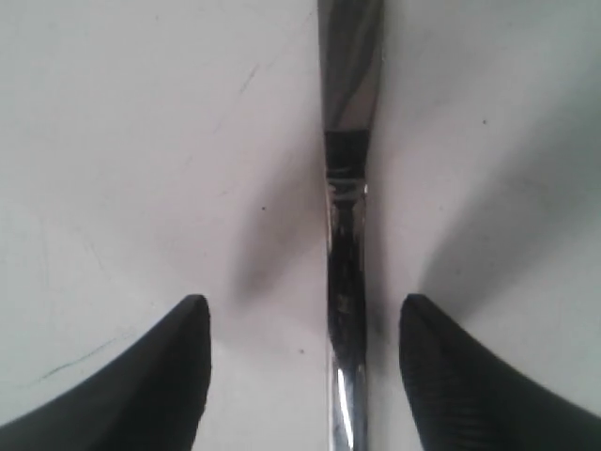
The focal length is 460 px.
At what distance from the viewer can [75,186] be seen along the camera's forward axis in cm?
13.9

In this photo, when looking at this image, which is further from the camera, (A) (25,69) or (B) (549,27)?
(A) (25,69)

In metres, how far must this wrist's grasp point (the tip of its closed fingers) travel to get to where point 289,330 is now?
0.014

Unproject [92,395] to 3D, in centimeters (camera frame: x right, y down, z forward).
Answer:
(-3.2, 3.0, 7.3)

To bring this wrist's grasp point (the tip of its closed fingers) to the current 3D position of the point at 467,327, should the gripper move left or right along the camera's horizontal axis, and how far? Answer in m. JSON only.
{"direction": "right", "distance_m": 0.044}

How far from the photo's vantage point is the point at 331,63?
12.2 cm

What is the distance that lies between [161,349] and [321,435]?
6.9cm

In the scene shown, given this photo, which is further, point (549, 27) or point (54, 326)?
point (54, 326)

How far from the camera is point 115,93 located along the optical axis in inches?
5.28

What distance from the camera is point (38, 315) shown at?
5.72 inches

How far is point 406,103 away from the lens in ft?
0.403

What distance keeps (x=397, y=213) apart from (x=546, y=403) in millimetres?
62

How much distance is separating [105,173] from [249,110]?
0.154 ft

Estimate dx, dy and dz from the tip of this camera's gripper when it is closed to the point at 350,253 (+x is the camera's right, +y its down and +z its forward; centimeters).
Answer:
(1.2, -1.9, 0.6)

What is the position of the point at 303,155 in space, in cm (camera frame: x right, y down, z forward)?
(0.1, -1.4, 12.8)

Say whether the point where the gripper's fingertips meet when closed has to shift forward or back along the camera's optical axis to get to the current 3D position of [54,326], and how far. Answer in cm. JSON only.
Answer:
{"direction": "forward", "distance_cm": 2.5}

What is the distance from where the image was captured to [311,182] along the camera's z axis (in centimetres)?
12.8

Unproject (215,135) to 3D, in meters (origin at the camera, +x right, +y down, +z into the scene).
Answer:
(-0.024, -0.019, 0.130)

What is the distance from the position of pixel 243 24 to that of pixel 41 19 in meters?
0.062

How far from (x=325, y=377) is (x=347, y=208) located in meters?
0.049

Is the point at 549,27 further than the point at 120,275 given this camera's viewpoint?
No

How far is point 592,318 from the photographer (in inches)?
4.76

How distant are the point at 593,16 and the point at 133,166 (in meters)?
0.127

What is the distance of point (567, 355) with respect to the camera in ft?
0.403

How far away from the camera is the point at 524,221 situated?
12.1cm
